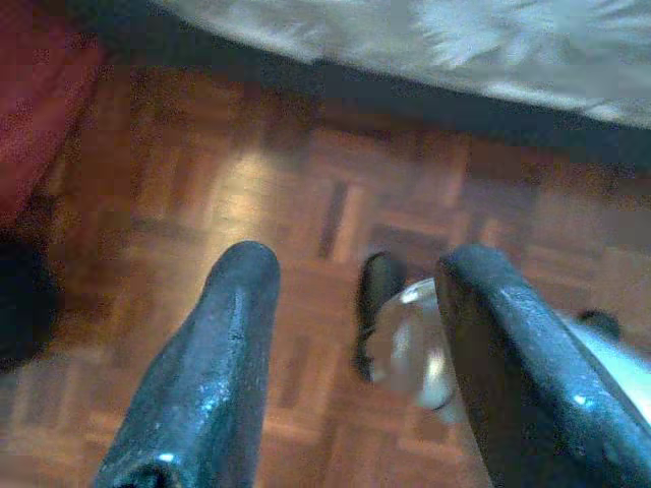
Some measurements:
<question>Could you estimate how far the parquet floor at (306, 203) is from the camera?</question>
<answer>26.2 inches</answer>
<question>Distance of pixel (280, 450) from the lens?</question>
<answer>26.4 inches</answer>
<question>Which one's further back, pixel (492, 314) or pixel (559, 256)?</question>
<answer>Pixel (559, 256)</answer>
